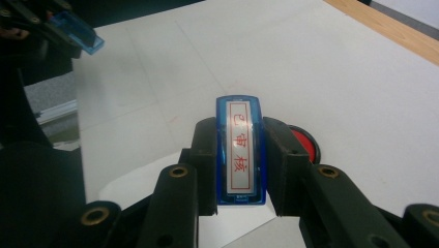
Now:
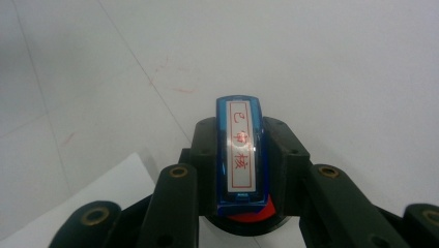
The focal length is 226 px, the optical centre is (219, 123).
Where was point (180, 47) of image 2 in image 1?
[245, 75]
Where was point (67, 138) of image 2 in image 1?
[172, 119]
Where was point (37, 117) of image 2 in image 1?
[151, 104]
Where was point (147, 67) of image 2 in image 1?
[223, 84]
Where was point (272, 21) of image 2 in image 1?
[305, 68]
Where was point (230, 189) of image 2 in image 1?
moved
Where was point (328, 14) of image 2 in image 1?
[341, 69]
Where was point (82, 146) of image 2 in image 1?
[182, 124]
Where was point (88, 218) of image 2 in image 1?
on the gripper
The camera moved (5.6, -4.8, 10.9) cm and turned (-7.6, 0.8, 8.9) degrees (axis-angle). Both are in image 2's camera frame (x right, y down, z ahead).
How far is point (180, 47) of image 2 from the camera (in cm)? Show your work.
In image 1: (245, 75)
Lens distortion: small
Without the rotation = (245, 75) rotated by (7.6, -0.8, -8.9) degrees = (232, 39)
Disparity in x = 232 - 180 = 52 px
Pixels from centre = 232 - 219 = 13 px
Depth = (focal length · move right - pixels from centre · move ahead) / disparity = (226 · 5.6 - 13 · 10.9) / 52 = (1265.6 - 141.7) / 52 = 1123.9 / 52 = 21.6 cm
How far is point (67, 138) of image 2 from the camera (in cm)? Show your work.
In image 1: (172, 119)
Lens distortion: small
Without the rotation = (172, 119) rotated by (7.6, -0.8, -8.9) degrees = (166, 97)
Disparity in x = 166 - 67 = 99 px
Pixels from centre = 166 - 219 = -53 px
Depth = (focal length · move right - pixels from centre · move ahead) / disparity = (226 · 5.6 - (-53) · 10.9) / 99 = (1265.6 - (-577.7)) / 99 = 1843.3 / 99 = 18.6 cm
